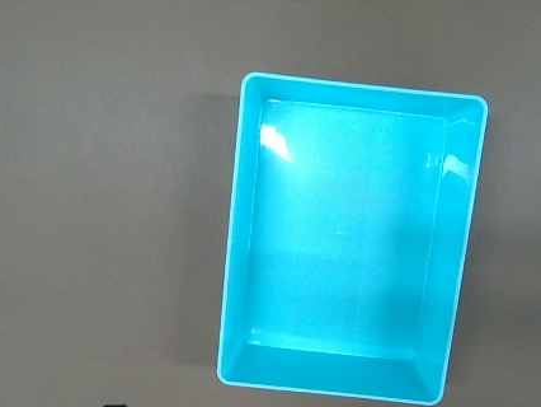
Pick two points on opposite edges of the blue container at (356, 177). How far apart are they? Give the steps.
True size ≈ 32.3 cm
Edges: (334, 393), (365, 85)
Apparent size = √((365 - 334)² + (393 - 85)²) = 310 px
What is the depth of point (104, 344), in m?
0.62
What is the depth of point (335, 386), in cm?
53.9
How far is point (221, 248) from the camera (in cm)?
60.4
